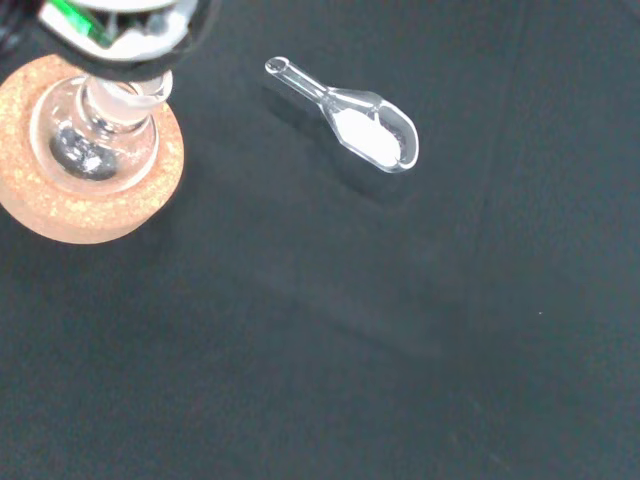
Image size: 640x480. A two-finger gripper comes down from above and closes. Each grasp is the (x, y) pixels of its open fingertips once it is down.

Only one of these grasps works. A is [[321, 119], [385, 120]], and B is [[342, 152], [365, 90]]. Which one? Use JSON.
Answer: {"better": "B", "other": "finger_hits_object"}

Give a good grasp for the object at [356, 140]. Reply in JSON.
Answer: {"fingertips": [[344, 164], [364, 78]]}

